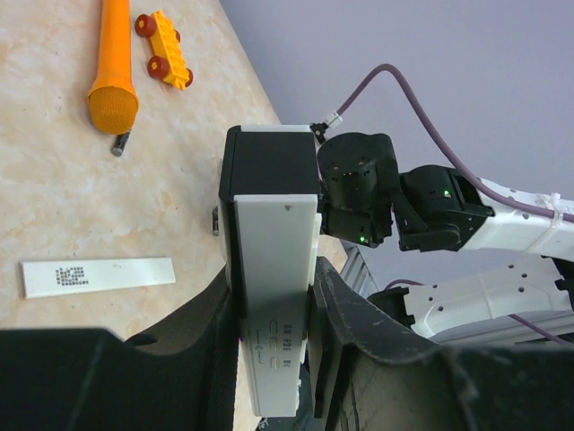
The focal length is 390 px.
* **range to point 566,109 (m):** 0.689
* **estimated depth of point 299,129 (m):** 0.103
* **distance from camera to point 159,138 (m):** 0.478
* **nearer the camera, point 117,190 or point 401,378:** point 401,378
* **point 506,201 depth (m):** 0.387
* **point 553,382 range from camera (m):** 0.032
